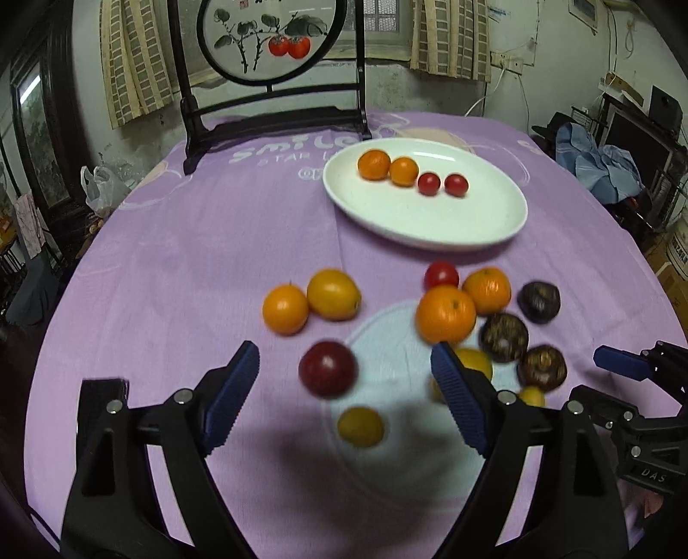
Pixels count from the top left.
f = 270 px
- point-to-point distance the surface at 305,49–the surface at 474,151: 345 millimeters.
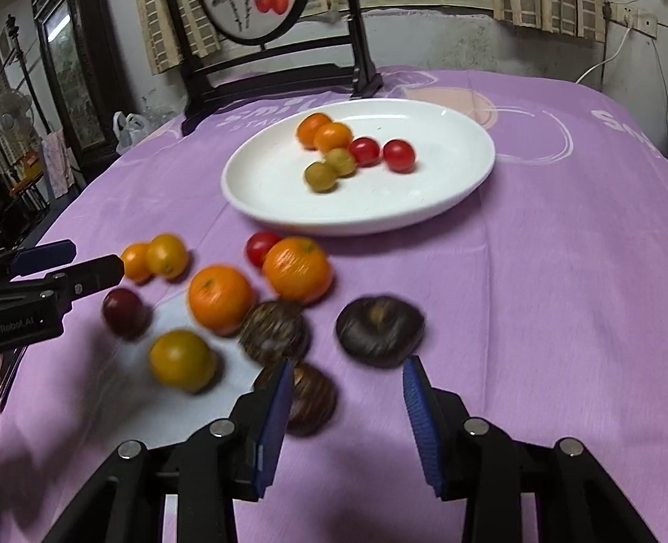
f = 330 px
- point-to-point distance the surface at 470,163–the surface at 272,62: 1105 millimeters.
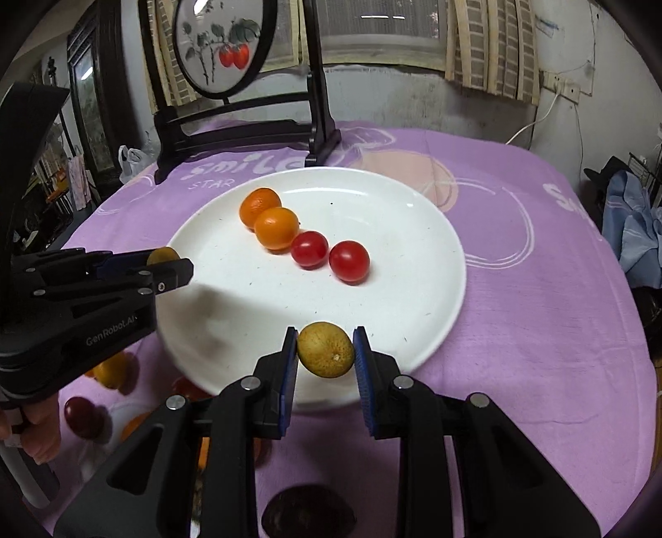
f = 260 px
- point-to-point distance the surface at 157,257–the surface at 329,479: 174 millimeters.
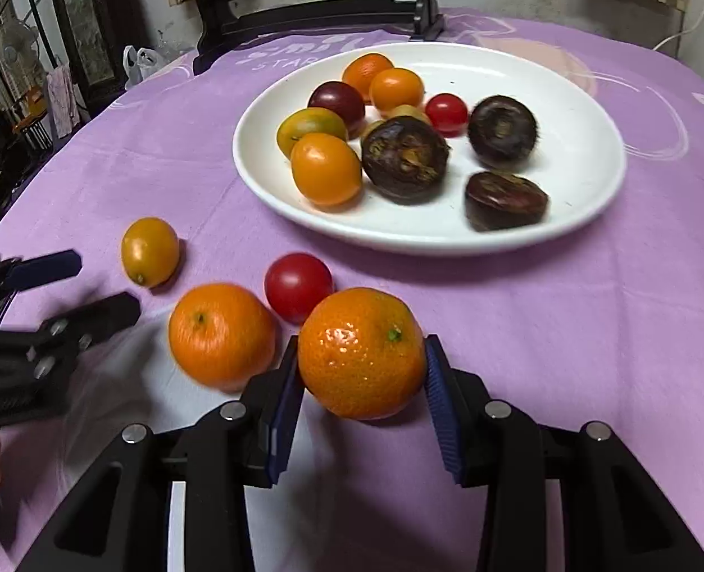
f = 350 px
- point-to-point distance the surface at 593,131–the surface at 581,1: 872 millimeters.
